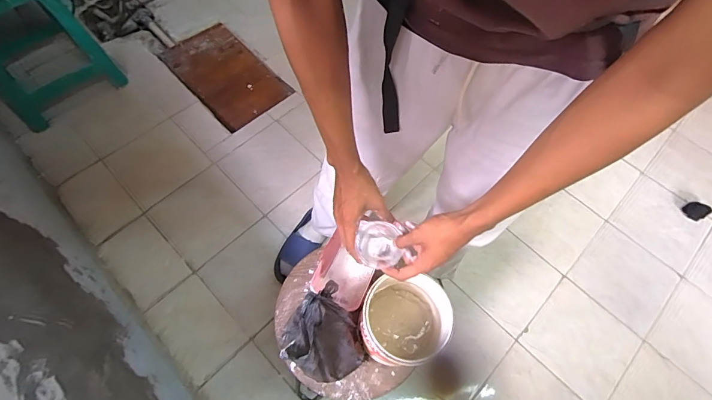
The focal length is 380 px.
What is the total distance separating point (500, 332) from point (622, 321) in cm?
42.2

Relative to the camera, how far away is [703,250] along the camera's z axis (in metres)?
1.419

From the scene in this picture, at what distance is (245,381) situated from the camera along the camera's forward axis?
3.857 feet

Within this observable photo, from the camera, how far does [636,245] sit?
142.8 cm

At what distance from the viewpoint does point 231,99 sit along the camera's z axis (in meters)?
1.607

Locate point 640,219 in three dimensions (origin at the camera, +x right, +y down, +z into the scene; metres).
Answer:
(1.124, 0.077, 1.484)

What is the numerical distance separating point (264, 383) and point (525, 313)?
89.3 centimetres

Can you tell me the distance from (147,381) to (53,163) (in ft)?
3.192

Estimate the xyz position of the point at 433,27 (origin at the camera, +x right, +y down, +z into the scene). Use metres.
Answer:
(0.092, -0.206, 0.449)

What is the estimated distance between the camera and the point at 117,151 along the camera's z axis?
58.15 inches

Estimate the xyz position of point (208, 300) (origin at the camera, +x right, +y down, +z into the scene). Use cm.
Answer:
(-49.7, 34.1, 127.0)

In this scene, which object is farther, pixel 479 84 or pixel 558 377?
pixel 558 377

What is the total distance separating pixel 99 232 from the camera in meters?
1.341

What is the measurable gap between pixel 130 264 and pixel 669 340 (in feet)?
6.036

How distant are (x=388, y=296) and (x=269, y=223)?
69.2 centimetres

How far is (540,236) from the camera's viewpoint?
4.751ft

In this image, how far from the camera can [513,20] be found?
13.82 inches

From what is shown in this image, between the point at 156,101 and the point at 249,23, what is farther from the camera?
the point at 249,23

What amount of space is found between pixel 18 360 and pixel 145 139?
107.6cm

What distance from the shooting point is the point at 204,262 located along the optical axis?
1.309m

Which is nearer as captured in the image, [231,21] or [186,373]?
[186,373]

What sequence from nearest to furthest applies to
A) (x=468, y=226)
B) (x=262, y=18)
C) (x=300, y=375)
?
(x=468, y=226) → (x=300, y=375) → (x=262, y=18)

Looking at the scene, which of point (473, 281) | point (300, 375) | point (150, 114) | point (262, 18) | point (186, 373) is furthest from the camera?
point (262, 18)
